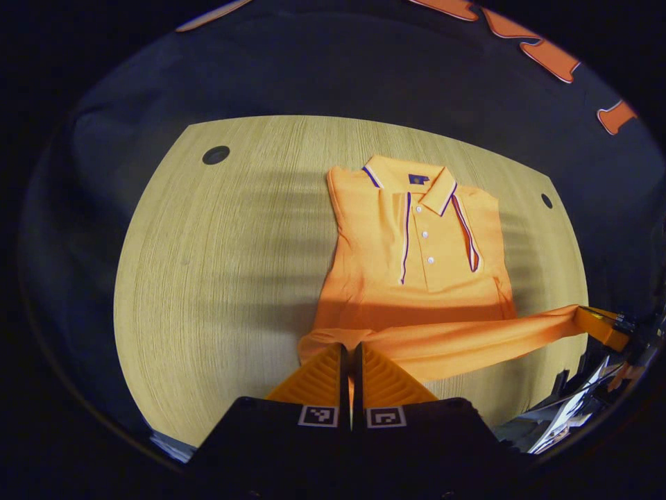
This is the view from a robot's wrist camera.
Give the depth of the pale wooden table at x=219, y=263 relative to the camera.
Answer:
Approx. 28.2 centimeters.
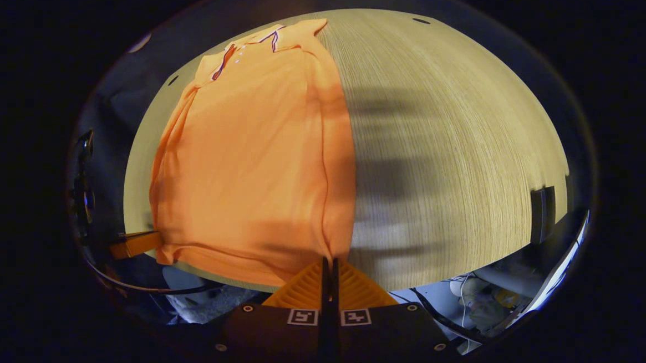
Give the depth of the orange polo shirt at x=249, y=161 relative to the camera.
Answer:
Approx. 16.9 centimeters.
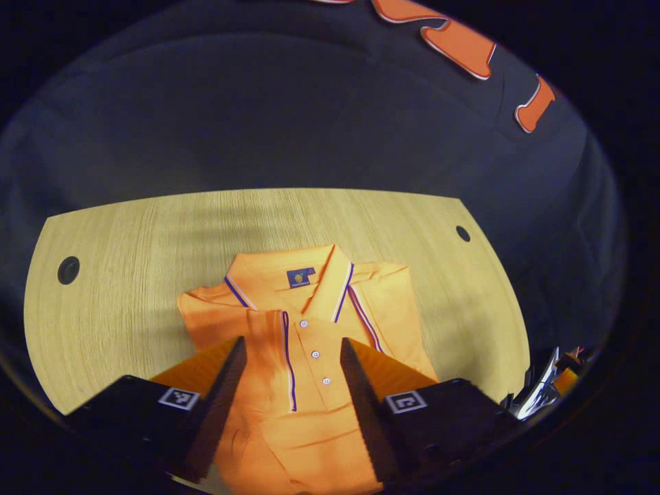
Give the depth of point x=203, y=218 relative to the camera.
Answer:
Approx. 29.9 centimeters.
